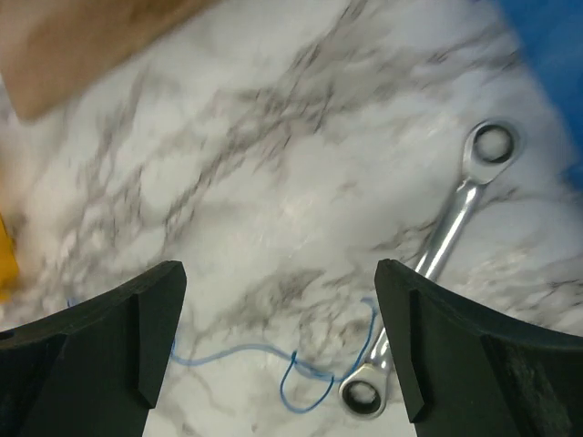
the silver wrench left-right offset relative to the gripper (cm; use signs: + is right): +13.5
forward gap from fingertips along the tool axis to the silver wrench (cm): 10.1
